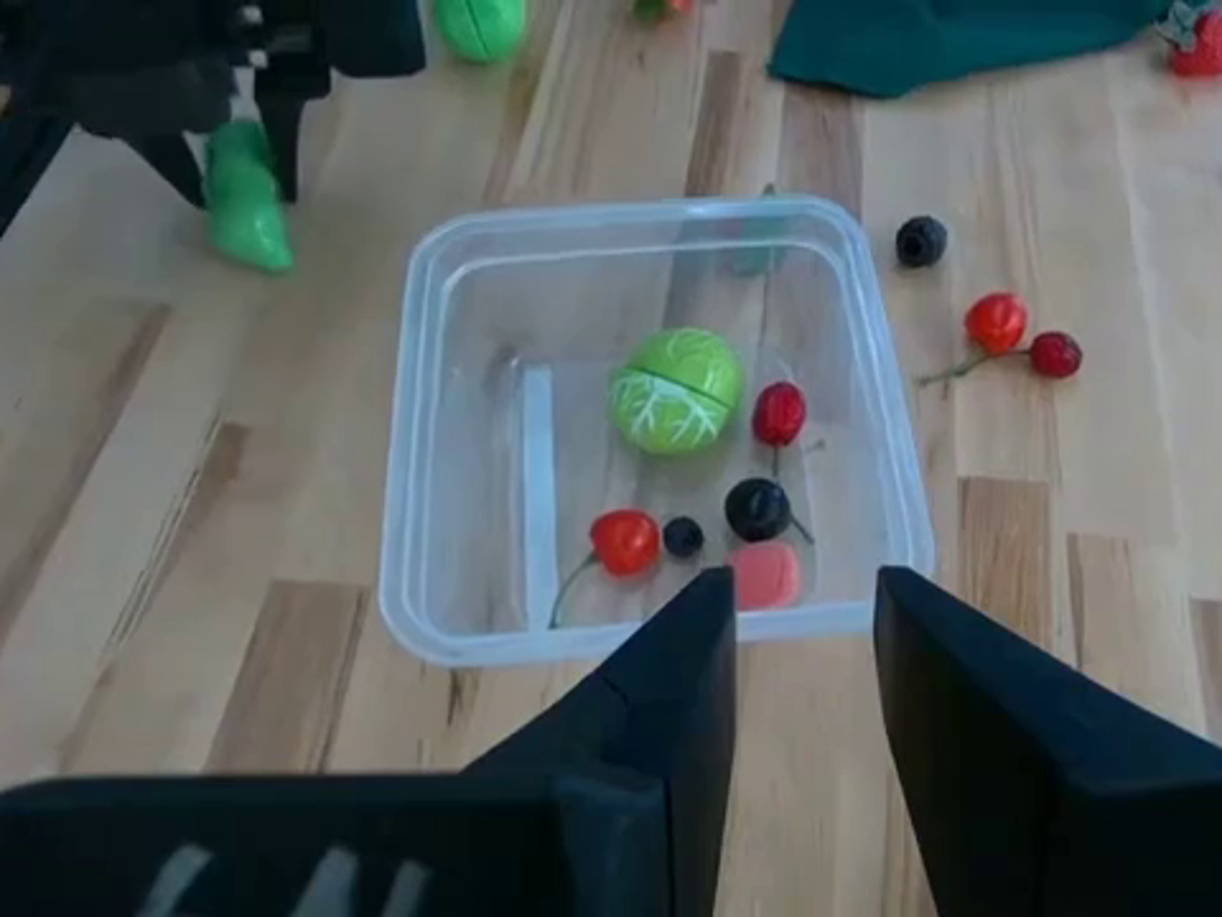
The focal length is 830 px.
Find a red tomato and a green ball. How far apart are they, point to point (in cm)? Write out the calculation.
Red tomato: pixel (625, 533), depth ≈ 30.7 cm
Green ball: pixel (675, 385), depth ≈ 30.7 cm
Offset in the image plane ≈ 5.8 cm
Depth offset = 30.7 - 30.7 = 0.0 cm
Straight-line distance = √(offset in the image plane² + depth offset²) = √(5.8² + 0.0²) = 5.8 cm
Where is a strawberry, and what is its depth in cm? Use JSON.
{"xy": [1195, 59], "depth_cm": 44.9}
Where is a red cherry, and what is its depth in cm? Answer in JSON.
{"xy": [1055, 352], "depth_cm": 35.5}
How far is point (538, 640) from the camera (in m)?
0.251
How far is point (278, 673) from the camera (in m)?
0.298
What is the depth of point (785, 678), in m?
0.303
